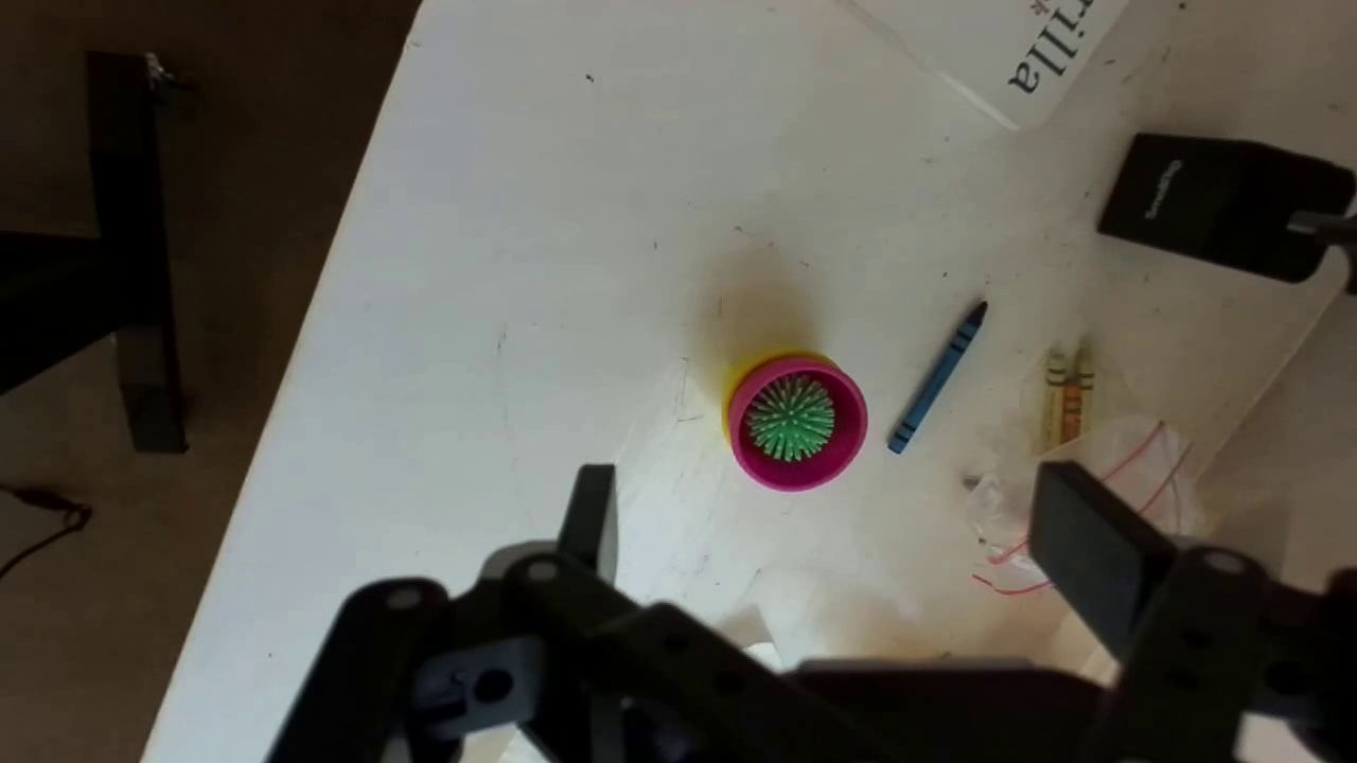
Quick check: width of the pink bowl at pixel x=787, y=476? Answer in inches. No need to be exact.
2 inches.
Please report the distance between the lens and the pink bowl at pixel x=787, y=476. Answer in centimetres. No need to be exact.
34 centimetres.
